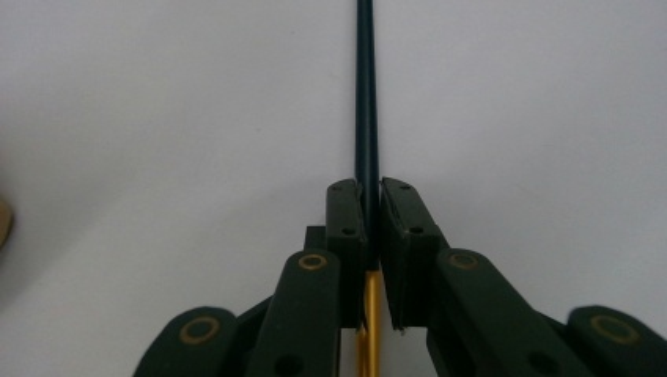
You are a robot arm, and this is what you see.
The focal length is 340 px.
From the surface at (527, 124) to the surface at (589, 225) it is 38mm.
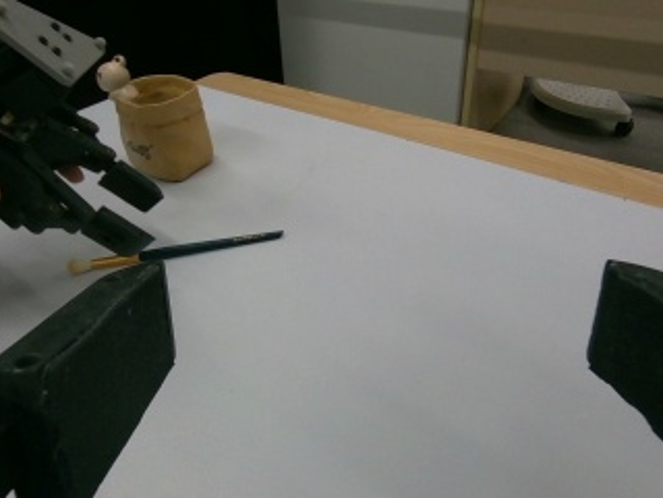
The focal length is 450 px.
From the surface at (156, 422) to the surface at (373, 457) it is 114mm.
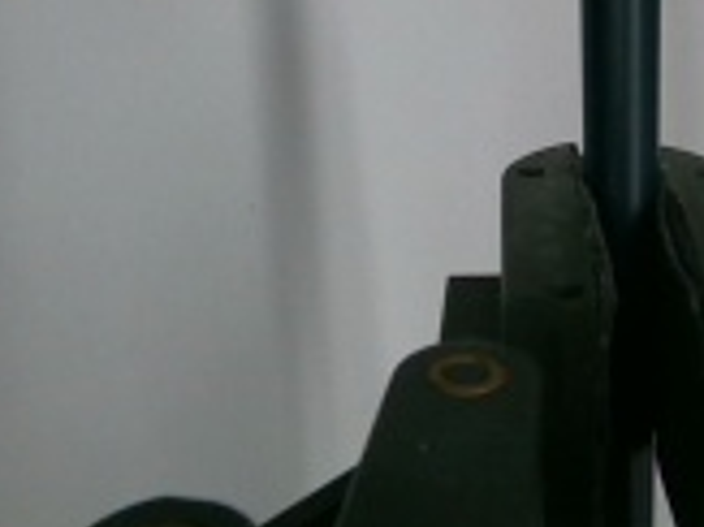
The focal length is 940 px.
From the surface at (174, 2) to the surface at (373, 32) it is 34mm.
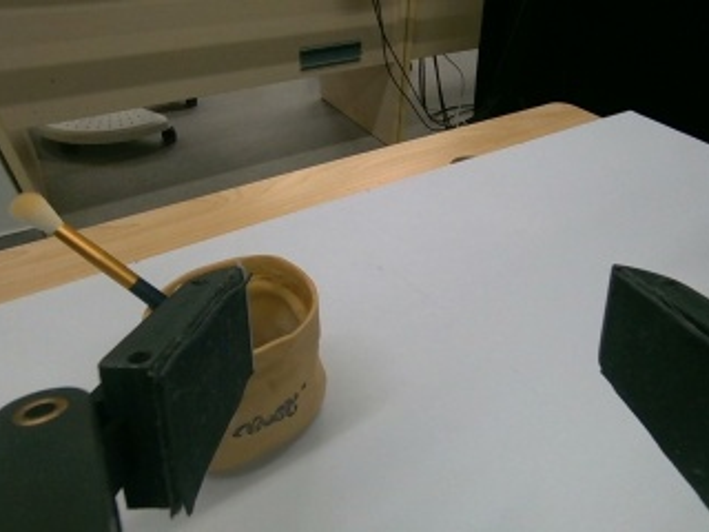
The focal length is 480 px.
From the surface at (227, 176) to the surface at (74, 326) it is 1383mm.
